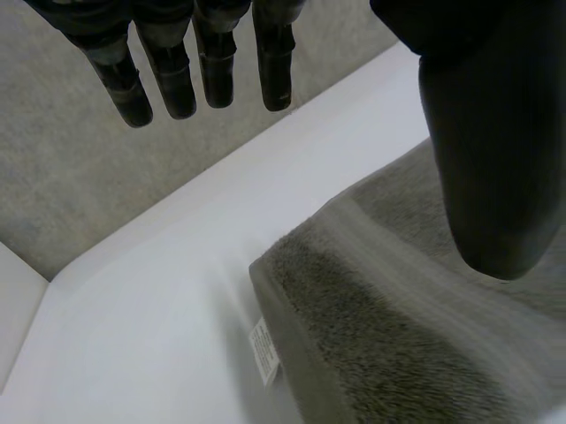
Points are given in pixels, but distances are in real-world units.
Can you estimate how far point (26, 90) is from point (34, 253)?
271 mm.
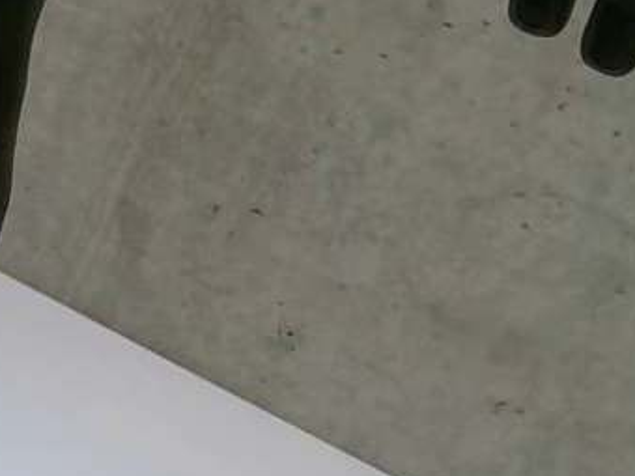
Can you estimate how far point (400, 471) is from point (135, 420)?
255 mm.
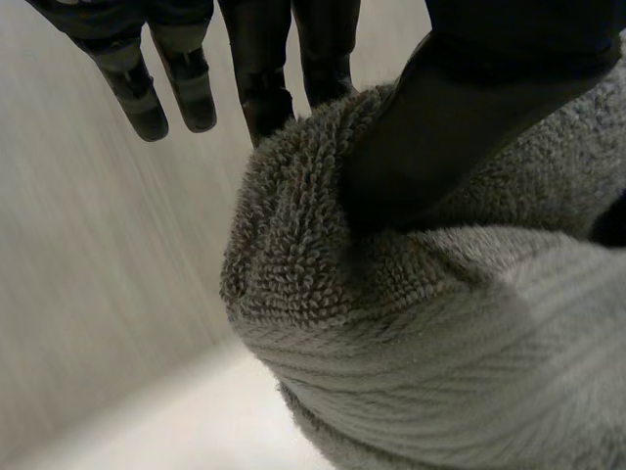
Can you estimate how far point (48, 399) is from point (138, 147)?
353 mm.
